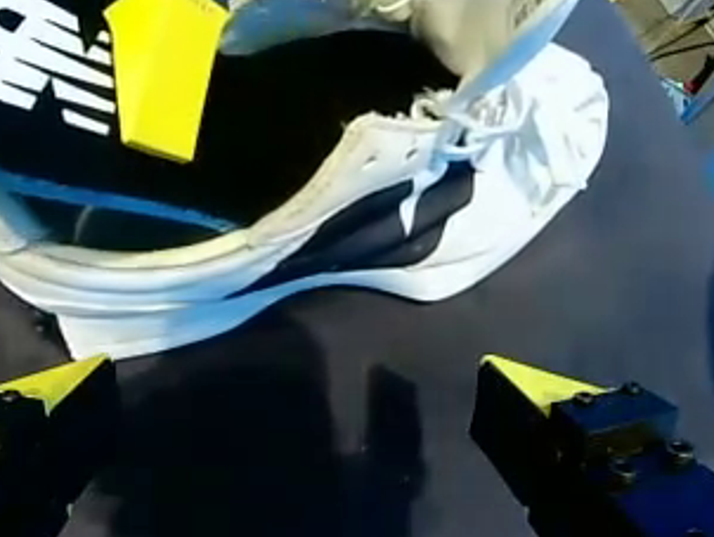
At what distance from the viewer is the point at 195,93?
0.102 meters

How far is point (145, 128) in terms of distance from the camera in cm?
9.3

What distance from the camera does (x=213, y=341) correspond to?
0.203m

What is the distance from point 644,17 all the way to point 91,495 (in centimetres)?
222.9

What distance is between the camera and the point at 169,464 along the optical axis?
0.184 meters

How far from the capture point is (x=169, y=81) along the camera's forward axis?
96 mm

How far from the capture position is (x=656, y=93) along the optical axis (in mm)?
317

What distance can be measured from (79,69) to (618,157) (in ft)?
0.993

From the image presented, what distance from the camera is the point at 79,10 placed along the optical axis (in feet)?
0.272

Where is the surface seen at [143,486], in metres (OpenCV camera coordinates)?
(-0.083, 0.093, 0.178)

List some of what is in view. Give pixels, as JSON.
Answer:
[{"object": "shoe", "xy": [353, 190]}]

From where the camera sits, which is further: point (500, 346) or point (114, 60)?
point (500, 346)

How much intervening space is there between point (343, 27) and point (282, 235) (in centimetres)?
7.8

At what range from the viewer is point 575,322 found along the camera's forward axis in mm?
242

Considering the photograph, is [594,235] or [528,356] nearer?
[528,356]

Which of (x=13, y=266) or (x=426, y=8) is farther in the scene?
(x=426, y=8)

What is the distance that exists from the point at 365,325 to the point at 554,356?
0.098m

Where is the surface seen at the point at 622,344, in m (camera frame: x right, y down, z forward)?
(0.144, 0.047, 0.244)
